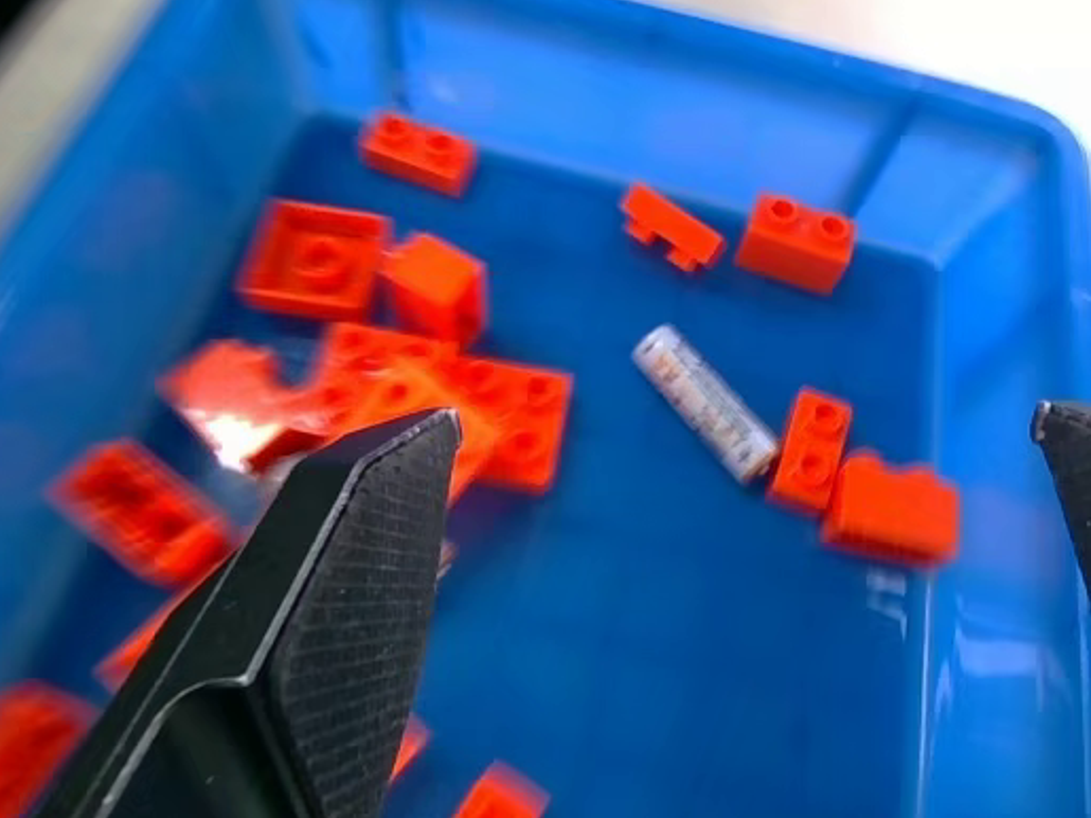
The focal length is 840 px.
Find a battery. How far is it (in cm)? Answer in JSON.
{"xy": [698, 393], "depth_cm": 23.0}
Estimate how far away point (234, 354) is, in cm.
20.4
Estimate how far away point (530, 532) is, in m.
0.212
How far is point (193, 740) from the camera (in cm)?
5.5
